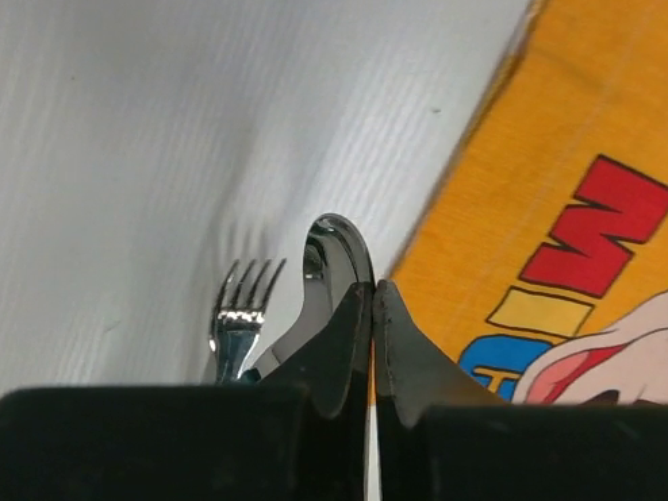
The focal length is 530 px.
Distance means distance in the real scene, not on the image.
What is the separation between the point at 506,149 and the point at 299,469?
21.7 cm

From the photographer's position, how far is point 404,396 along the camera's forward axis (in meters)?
0.07

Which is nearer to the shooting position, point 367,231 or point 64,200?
point 64,200

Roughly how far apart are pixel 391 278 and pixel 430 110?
0.09 m

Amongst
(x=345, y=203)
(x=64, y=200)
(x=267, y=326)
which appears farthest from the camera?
(x=267, y=326)

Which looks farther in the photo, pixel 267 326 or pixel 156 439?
pixel 267 326

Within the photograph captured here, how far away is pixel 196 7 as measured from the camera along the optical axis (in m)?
0.18

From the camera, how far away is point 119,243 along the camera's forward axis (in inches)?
8.56

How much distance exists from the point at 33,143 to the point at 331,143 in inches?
4.26

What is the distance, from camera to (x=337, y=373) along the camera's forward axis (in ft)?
0.28

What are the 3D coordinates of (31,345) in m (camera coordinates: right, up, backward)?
(-0.128, -0.040, -0.233)

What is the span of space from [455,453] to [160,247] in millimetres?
207

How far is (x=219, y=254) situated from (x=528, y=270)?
15.8 cm

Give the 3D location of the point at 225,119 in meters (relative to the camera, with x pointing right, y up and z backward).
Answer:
(-0.041, 0.050, -0.200)

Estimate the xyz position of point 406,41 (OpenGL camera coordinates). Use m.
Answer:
(0.028, 0.081, -0.199)

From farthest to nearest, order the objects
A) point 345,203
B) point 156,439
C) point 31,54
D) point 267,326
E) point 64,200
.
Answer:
1. point 267,326
2. point 345,203
3. point 64,200
4. point 31,54
5. point 156,439

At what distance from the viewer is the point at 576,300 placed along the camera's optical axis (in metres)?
0.30

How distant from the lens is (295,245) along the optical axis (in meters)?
0.24

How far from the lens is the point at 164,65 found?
0.609 feet

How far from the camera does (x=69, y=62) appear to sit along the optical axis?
0.18m

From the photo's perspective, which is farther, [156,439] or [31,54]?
[31,54]

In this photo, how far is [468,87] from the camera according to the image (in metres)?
0.22

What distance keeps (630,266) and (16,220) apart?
1.001ft
